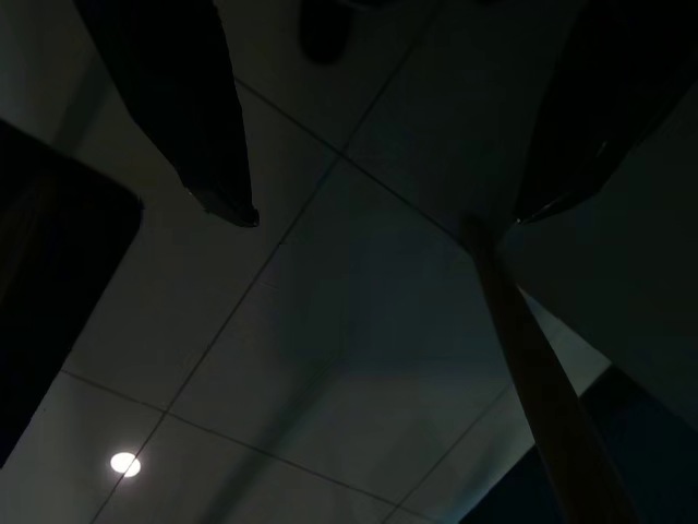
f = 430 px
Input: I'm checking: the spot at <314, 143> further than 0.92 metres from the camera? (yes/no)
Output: no
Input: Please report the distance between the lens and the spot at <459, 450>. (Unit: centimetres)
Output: About 93.6 centimetres from the camera.
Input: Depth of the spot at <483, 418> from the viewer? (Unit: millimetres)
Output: Estimated at 907 millimetres.
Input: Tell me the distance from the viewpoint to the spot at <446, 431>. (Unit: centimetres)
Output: That's 89.7 centimetres.
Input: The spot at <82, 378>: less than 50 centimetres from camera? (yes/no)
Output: no
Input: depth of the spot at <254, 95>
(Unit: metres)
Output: It's 0.613 metres away.
